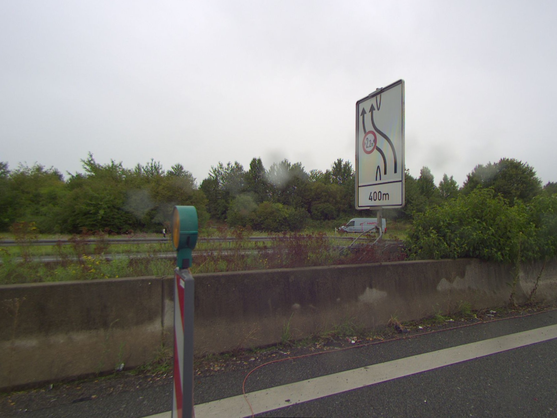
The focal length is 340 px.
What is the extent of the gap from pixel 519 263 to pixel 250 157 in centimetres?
6235

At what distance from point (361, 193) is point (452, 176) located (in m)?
68.5

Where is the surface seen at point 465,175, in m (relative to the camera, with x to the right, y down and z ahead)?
(35.39, -6.13, 63.98)

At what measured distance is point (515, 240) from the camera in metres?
5.55

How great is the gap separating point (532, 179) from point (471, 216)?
67.9 m

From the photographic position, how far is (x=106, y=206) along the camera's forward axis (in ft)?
99.7

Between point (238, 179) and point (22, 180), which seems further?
point (238, 179)

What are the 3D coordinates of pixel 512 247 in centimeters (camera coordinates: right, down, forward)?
(386, 61, 553)

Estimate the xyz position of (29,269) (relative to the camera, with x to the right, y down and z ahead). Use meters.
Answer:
(-2.91, 0.67, 4.08)

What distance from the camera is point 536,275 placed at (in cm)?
630

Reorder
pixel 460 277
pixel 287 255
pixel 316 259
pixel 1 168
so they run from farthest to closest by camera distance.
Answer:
1. pixel 1 168
2. pixel 460 277
3. pixel 287 255
4. pixel 316 259

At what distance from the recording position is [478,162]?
60.8m

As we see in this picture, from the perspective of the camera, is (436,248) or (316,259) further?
(436,248)

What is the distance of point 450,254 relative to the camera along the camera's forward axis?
5391mm

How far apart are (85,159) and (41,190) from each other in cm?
472

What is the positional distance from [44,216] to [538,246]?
3593 centimetres

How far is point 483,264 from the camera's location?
565cm

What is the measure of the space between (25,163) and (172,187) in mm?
17509

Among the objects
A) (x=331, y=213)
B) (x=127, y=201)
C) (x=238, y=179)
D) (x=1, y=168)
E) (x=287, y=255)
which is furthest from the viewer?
(x=238, y=179)

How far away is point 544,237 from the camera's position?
235 inches

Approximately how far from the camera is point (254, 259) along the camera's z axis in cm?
541

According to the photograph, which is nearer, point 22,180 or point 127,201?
point 127,201

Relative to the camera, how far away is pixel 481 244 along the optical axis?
218 inches
